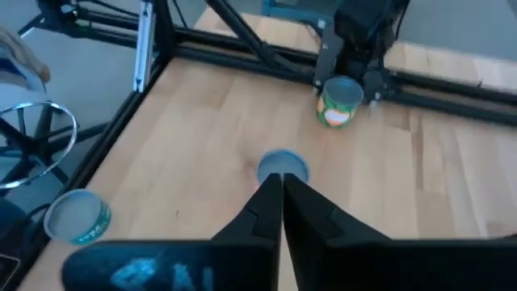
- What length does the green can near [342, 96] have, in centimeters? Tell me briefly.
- A ruler laid along the green can near [342, 96] would read about 8.6 centimeters.
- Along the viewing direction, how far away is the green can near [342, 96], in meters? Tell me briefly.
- In this image, the depth of the green can near [342, 96] is roughly 0.414 meters.
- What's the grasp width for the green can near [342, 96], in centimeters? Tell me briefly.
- For the green can near [342, 96], the width is 6.0 centimeters.
